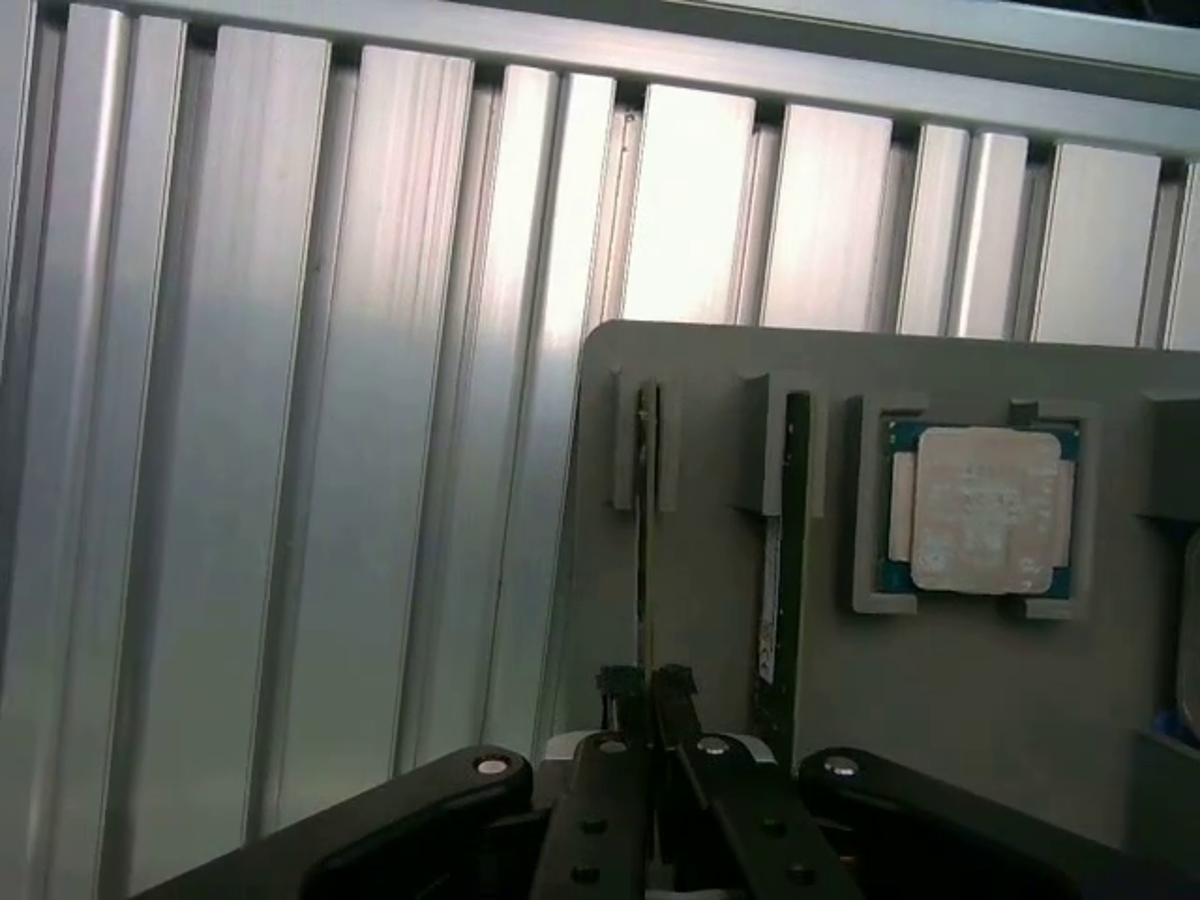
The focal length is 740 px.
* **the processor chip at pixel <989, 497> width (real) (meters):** 0.041
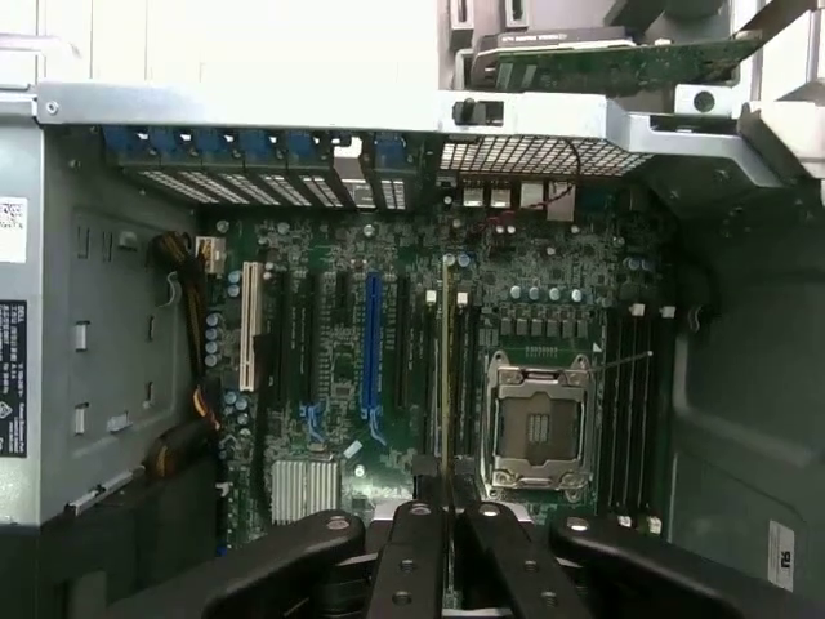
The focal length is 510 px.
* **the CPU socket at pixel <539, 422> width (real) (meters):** 0.075
